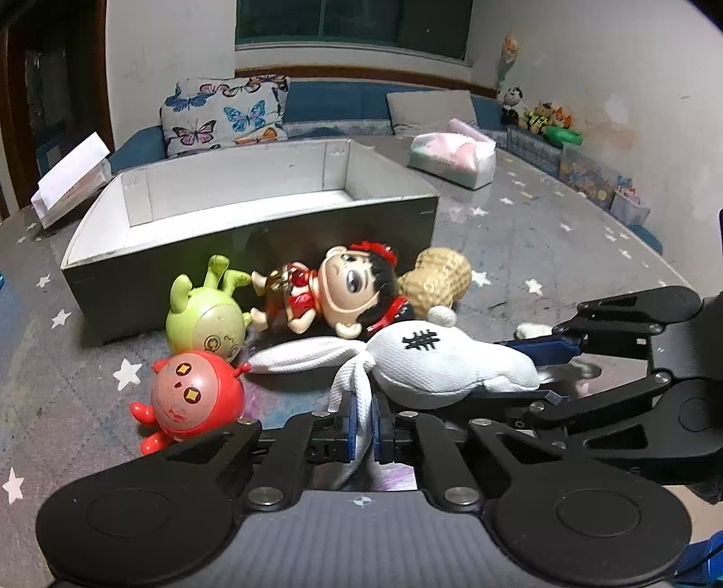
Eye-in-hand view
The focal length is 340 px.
Which sits closer to the camera, the peanut toy at (438,281) or the grey open box, in this frame? Reply in plain English. -> Comparing how far the peanut toy at (438,281) and the grey open box are from the camera, the nearer is the grey open box.
Which sits closer to the camera, the white plush rabbit or the tissue pack, in this frame? Reply in plain English. -> Comparing how far the white plush rabbit and the tissue pack are from the camera, the nearer is the white plush rabbit.
Which sits closer to the camera, the green round toy at (206,321) or the black-haired doll, in this frame? Reply in plain English. -> Comparing how far the green round toy at (206,321) and the black-haired doll are from the camera, the nearer is the green round toy.
Depth to the red round toy at (194,398), please. Reply in plain English. -> The z-distance from the camera to the red round toy at (194,398) is 13.1 centimetres.
Report the point-to-point distance between the red round toy at (194,398) and the tissue pack at (452,156). Reply in plain English. -> Between the red round toy at (194,398) and the tissue pack, the distance is 46.8 centimetres.
Looking at the peanut toy at (438,281), how wide is it? Reply in plain English. -> Side to side, the width of the peanut toy at (438,281) is about 4.4 centimetres.
